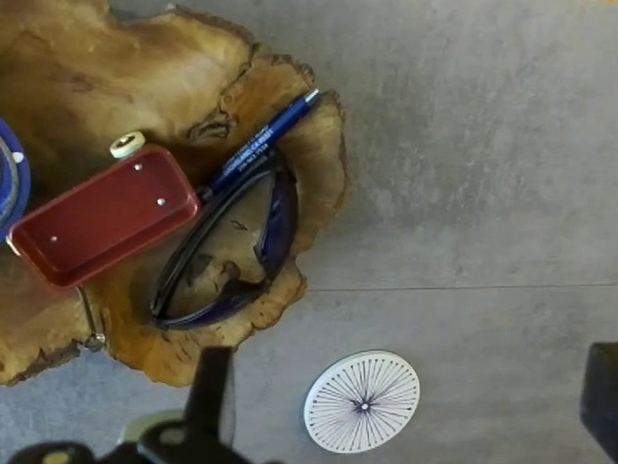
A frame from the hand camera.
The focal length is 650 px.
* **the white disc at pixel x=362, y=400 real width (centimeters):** 10.4
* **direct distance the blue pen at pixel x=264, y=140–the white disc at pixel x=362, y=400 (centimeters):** 25.9
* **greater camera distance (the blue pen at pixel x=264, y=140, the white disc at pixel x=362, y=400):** white disc
